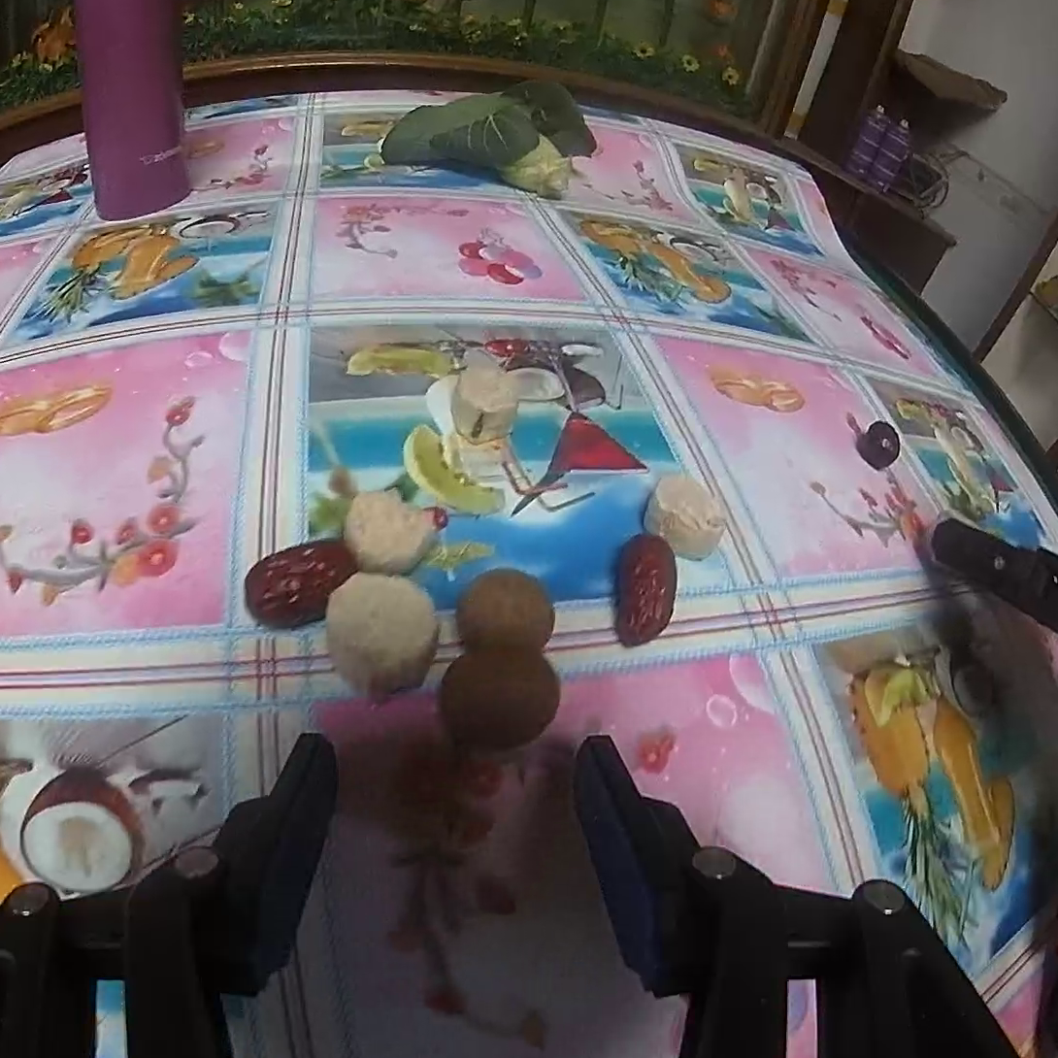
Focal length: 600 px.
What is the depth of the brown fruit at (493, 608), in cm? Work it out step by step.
True size ≈ 2.2 cm
Edge pixels: (457, 608), (553, 609)
Apparent size = √((553 - 457)² + (609 - 608)²) = 96 px
Distance = focal length × true size / apparent size = 600 × 2.2 / 96 = 13.8 cm
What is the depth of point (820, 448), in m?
0.218
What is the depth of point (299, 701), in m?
0.136
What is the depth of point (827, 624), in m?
0.168
